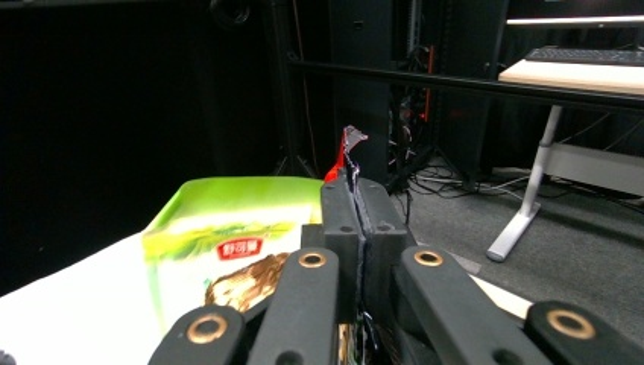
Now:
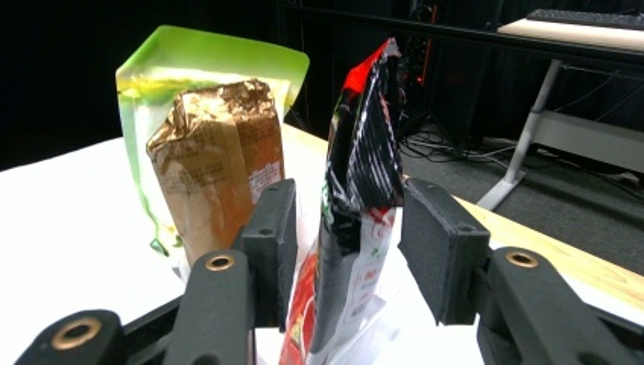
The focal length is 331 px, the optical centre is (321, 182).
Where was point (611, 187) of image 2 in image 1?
[633, 213]
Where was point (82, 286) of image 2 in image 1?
out of view
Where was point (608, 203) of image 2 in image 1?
[632, 231]
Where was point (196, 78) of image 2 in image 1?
[218, 222]
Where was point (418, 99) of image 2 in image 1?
[423, 134]
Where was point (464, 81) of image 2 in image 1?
[468, 117]
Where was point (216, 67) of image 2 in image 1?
[237, 207]
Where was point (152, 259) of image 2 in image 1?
out of view
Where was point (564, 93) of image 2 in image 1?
[570, 121]
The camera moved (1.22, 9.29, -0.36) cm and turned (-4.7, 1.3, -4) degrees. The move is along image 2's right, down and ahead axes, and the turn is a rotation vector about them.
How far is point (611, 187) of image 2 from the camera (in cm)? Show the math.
Match in image 1: (633, 213)
Lens distortion: small
Corrected for the turn = (633, 213) rotated by (4.7, -1.3, 4) degrees = (615, 206)
Disparity in y = 206 - 187 = 19 px
Pixels from centre = 206 - 182 = 24 px
Depth = (focal length · move down - pixels from centre · move ahead) / disparity = (331 · 9.29 - 24 · (-0.36)) / 19 = (3074.99 - (-8.64)) / 19 = 3083.63 / 19 = 162.3 cm
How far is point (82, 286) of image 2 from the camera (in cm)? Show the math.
Match in image 1: out of view, so can't triangulate
Estimated depth ≈ 29.7 cm
